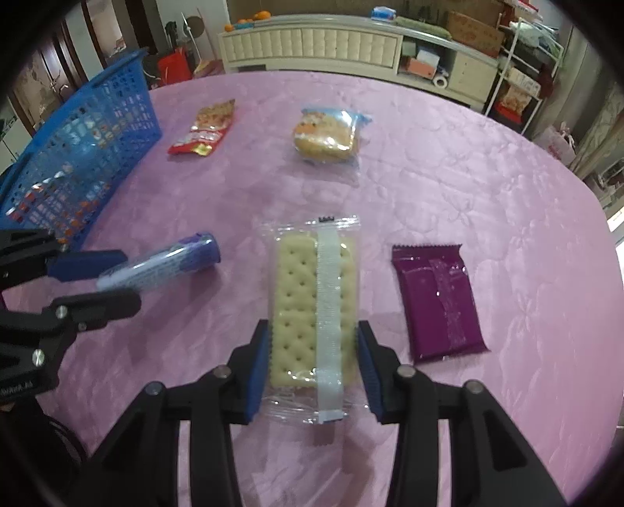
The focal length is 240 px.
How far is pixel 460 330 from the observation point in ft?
0.40

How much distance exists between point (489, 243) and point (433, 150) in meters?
0.11

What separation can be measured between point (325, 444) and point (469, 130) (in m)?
0.34

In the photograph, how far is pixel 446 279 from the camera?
0.14 m

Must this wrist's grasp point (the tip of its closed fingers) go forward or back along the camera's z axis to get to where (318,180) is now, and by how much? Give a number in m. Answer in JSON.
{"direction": "forward", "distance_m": 0.047}

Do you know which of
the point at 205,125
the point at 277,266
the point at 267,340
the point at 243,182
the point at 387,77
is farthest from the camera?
the point at 387,77

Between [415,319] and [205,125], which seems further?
[205,125]

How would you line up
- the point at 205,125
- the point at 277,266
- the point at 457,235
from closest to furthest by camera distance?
the point at 277,266 → the point at 457,235 → the point at 205,125

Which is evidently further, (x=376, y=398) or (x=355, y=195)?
(x=355, y=195)

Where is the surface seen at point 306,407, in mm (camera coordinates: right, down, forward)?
(-4, 76, 111)

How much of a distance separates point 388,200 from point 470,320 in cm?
10.3

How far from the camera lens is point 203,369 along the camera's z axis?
0.400ft

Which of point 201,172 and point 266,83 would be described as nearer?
point 201,172

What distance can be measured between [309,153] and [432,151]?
12.2 centimetres

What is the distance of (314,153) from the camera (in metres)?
0.18

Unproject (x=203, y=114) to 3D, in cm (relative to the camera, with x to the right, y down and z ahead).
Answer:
(-13.0, -17.9, 22.1)

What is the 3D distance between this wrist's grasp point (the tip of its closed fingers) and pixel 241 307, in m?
0.05

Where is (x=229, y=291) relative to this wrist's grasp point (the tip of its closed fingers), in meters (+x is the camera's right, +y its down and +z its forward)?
(-0.053, -0.020, 0.013)

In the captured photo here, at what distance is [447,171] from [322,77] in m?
0.23

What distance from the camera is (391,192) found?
0.17 metres

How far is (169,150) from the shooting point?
0.656 ft

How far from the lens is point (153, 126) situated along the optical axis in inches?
8.22

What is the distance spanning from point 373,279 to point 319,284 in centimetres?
4.1

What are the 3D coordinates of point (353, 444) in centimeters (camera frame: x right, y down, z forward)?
(2.2, 9.9, 10.3)

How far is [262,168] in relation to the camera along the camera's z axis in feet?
0.61

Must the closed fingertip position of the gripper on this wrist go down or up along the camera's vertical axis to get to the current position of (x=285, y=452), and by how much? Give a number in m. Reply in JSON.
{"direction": "down", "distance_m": 0.067}

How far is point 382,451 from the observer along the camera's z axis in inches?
3.94
